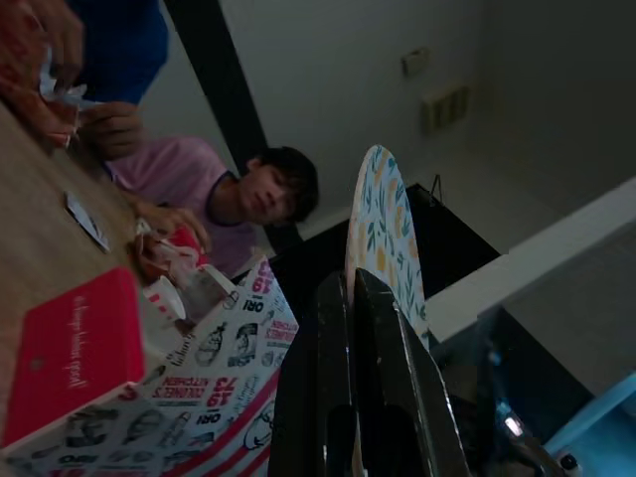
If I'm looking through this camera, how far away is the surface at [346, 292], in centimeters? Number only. 10
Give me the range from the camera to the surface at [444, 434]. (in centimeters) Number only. 6
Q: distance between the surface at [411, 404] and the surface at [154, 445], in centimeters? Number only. 25
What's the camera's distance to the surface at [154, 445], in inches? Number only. 10
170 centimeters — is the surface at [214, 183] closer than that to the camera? Yes.
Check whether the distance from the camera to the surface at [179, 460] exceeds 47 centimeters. No.
